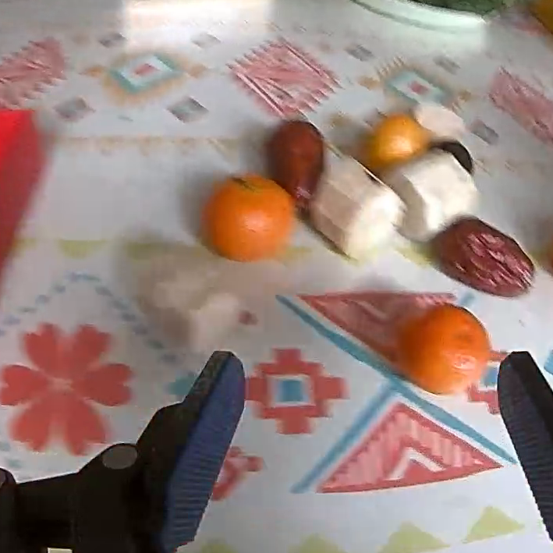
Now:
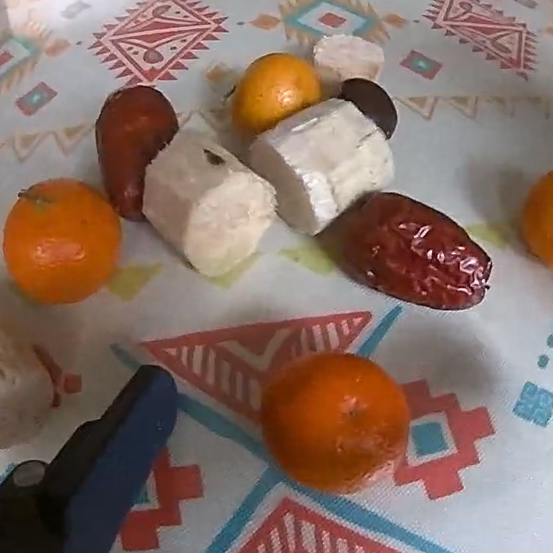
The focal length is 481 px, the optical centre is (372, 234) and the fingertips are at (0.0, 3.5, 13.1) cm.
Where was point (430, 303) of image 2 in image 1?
[494, 291]
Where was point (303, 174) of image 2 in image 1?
[426, 198]
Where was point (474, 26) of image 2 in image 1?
[523, 105]
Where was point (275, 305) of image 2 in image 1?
[392, 282]
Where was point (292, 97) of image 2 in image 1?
[410, 146]
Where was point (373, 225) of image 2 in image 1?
[465, 236]
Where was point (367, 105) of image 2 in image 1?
[460, 158]
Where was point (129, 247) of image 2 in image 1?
[293, 232]
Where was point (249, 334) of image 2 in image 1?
[376, 298]
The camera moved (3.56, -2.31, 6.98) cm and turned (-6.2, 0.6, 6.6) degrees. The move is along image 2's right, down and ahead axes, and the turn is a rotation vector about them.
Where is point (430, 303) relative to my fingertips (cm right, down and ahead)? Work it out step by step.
Same point in image 1: (494, 291)
Lens distortion: small
Corrected for the turn = (494, 291) rotated by (6.2, -0.6, -6.6) degrees = (491, 225)
Shift in y = 225 - 303 = -78 px
Pixels from centre = 225 - 234 = -9 px
Depth = (focal length × move down - pixels from centre × move ahead) / shift = (481 × (-2.31) - (-9) × 6.98) / (-78) = (-1111.11 - (-62.82)) / (-78) = -1048.29 / (-78) = 13.4 cm
Right of the camera = (x - centre x) × depth / focal length = (430 - 372) × 13.4 / 481 = 1.6 cm
Down from the camera = (y - centre y) × depth / focal length = (303 - 234) × 13.4 / 481 = 1.9 cm
Offset = (right, down, depth) - fingertips = (1.6, 1.9, 13.4) - (0.0, 3.5, 13.1) = (1.6, -1.6, 0.3) cm
Would closing now pinch that exact spot? maybe
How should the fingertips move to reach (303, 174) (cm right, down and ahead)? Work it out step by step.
Same point in image 1: (426, 198)
Lens distortion: small
Corrected for the turn = (426, 198) rotated by (6.2, -0.6, -6.6) degrees = (414, 139)
Shift in x = 414 - 303 = 111 px
Pixels from centre = 414 - 372 = 42 px
Depth = (focal length × move right - pixels from centre × move ahead) / shift = (481 × 3.56 - 42 × 6.98) / 111 = (1712.36 - 293.16) / 111 = 1419.2 / 111 = 12.8 cm
Right of the camera = (x - centre x) × depth / focal length = (303 - 372) × 12.8 / 481 = -1.8 cm
Down from the camera = (y - centre y) × depth / focal length = (174 - 234) × 12.8 / 481 = -1.6 cm
Offset = (right, down, depth) - fingertips = (-1.8, -1.6, 12.8) - (0.0, 3.5, 13.1) = (-1.8, -5.1, -0.3) cm
Would closing now pinch that exact spot? no
